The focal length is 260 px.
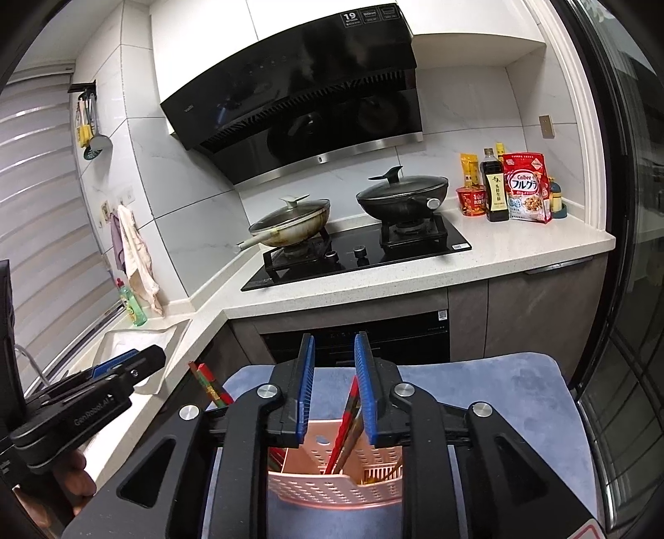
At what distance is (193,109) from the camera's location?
2.233 feet

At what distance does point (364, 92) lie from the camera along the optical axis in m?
0.747

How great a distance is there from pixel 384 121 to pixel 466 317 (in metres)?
0.777

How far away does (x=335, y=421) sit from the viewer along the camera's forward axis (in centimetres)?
23.5

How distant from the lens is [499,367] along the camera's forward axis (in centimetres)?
36.7

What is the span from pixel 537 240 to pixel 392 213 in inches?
18.63

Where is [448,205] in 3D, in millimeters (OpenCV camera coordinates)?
(519, -335, 1053)

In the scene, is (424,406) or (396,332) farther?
(396,332)

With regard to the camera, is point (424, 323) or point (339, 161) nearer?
point (424, 323)

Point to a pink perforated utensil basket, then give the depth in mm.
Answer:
(332, 493), 206 mm

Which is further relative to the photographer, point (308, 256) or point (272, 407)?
point (308, 256)

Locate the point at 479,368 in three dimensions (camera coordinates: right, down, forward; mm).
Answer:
(259, 160, 386)

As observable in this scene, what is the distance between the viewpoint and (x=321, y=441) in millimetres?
256

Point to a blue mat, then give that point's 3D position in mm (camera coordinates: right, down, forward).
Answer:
(498, 394), at (266, 187, 325)

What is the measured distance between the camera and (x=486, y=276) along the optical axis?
0.583 metres

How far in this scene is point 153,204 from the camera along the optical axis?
0.685 metres

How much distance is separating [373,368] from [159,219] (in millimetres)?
898

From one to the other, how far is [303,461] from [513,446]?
28.6 cm

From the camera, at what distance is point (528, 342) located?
664mm

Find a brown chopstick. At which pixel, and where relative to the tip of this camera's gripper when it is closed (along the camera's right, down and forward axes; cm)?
(348, 414), offset (1.2, 8.3, 7.4)
